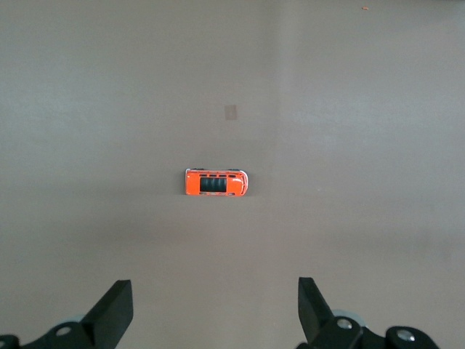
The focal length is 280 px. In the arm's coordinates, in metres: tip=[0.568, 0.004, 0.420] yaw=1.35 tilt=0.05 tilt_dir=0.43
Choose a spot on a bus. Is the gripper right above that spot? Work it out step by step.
Bus: at (216, 182)
Where the gripper would land: (224, 185)
Offset right in the picture ≈ -0.015 m
Offset up in the picture ≈ 0.007 m
Picture right, in the arm's axes = (cos(yaw), sin(yaw)) = (cos(1.35), sin(1.35)) = (0.219, 0.976)
Picture up, in the arm's axes = (-sin(yaw), cos(yaw)) = (-0.976, 0.219)
Move = offset right * picture right + offset up * picture up = -0.015 * (0.219, 0.976) + 0.007 * (-0.976, 0.219) = (-0.010, -0.013) m
Goal = tip + move = (0.568, 0.004) + (-0.010, -0.013) = (0.558, -0.009) m
Length of the move = sqrt((-0.010)^2 + (-0.013)^2) = 0.016 m
Lined up (within 0.02 m)? 0.016 < 0.02, so yes
